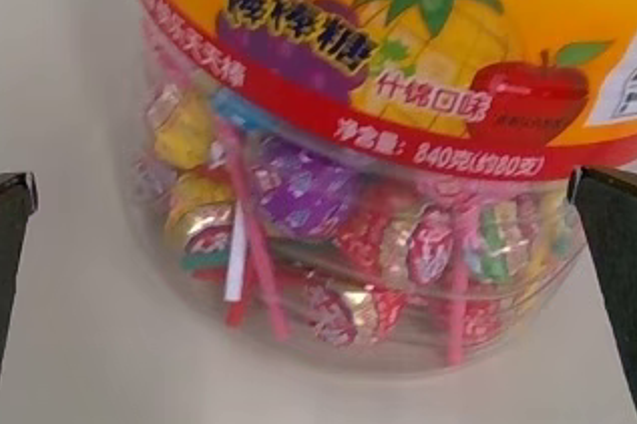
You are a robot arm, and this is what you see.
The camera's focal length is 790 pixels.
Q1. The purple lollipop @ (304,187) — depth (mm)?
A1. around 152 mm

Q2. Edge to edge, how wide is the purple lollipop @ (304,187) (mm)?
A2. around 20 mm

